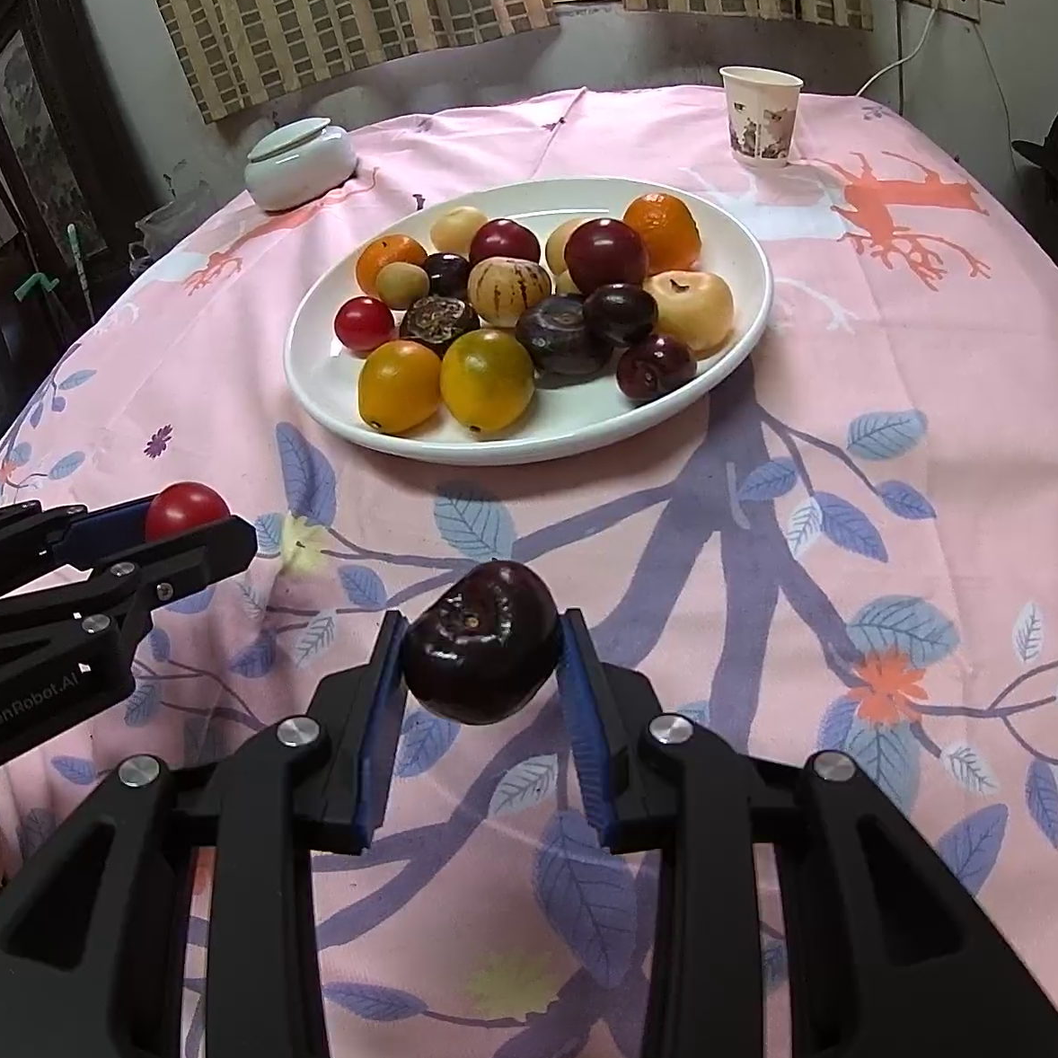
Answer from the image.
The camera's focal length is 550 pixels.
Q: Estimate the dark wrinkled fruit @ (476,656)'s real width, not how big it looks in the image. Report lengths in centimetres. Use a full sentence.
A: The true width of the dark wrinkled fruit @ (476,656) is 3.4 cm.
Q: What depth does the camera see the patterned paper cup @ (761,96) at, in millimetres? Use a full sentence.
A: The estimated depth of the patterned paper cup @ (761,96) from the camera is 318 mm.
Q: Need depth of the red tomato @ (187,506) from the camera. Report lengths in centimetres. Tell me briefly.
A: The red tomato @ (187,506) sits 15.7 cm from the camera.
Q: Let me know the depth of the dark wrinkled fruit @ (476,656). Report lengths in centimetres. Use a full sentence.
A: The dark wrinkled fruit @ (476,656) appears at a camera distance of 9.9 cm.
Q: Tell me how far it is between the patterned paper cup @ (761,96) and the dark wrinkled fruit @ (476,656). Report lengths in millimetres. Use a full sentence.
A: The direct distance between the patterned paper cup @ (761,96) and the dark wrinkled fruit @ (476,656) works out to 462 mm.
